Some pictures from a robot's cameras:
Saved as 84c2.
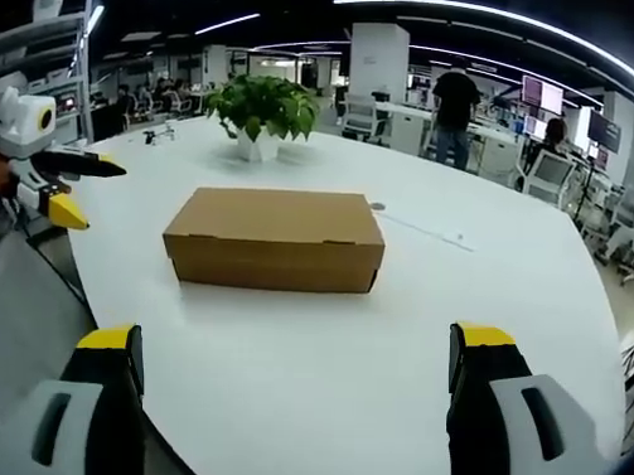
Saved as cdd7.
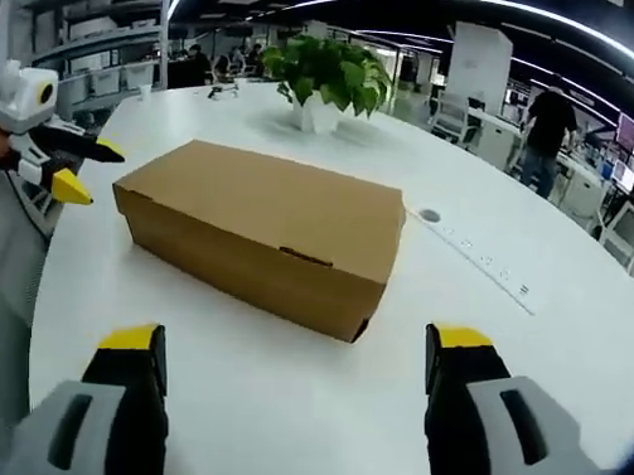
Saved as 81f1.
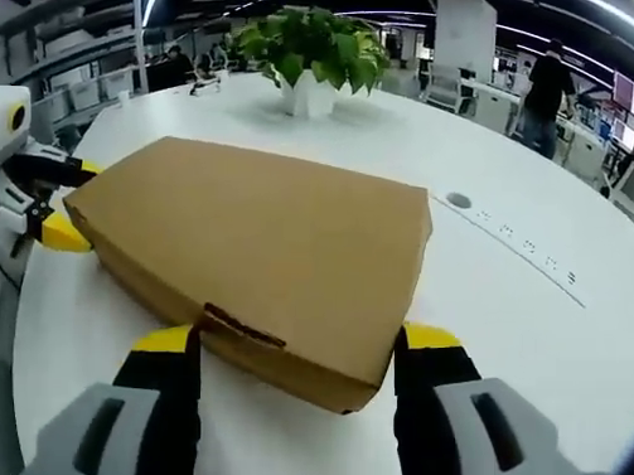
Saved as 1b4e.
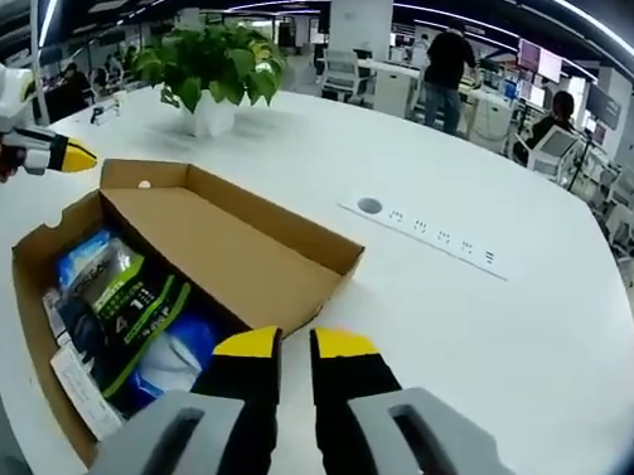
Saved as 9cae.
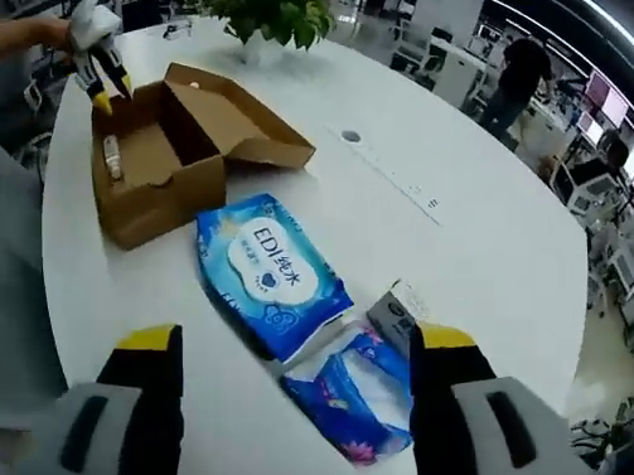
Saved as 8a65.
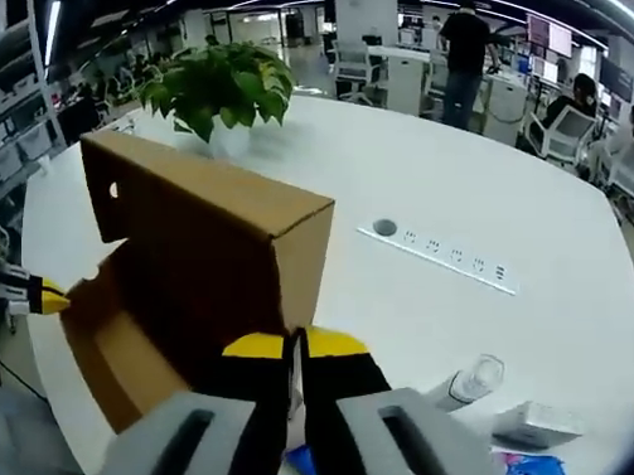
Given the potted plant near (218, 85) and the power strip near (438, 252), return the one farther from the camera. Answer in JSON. {"value": "potted plant"}
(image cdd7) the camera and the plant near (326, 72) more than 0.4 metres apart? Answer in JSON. {"value": true}
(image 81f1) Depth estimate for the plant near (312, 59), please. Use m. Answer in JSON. {"value_m": 0.482}
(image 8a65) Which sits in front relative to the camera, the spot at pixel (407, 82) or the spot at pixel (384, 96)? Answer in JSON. {"value": "spot at pixel (407, 82)"}
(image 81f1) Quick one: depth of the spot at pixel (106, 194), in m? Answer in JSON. {"value_m": 0.169}
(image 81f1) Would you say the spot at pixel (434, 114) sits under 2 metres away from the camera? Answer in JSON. {"value": true}
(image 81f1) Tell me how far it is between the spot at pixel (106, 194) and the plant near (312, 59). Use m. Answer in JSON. {"value_m": 0.502}
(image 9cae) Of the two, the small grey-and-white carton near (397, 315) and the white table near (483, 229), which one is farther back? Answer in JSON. {"value": "white table"}
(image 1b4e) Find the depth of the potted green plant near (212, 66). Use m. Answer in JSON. {"value_m": 0.443}
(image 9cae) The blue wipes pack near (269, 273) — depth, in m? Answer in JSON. {"value_m": 0.267}
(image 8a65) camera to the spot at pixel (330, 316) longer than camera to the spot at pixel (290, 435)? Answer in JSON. {"value": true}
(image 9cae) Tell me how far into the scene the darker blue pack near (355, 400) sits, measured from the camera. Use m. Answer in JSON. {"value_m": 0.192}
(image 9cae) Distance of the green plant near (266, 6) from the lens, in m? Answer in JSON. {"value_m": 0.491}
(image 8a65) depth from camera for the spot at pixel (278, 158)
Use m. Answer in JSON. {"value_m": 0.619}
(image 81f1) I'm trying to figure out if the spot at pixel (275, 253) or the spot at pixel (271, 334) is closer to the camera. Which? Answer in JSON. {"value": "spot at pixel (271, 334)"}
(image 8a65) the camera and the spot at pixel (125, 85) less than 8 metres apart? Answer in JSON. {"value": true}
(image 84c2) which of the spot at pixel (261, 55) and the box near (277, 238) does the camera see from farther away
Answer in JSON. {"value": "spot at pixel (261, 55)"}
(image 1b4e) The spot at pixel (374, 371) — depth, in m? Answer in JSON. {"value_m": 0.075}
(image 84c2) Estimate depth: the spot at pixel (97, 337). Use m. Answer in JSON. {"value_m": 0.075}
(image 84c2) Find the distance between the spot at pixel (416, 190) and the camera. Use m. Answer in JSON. {"value_m": 0.736}
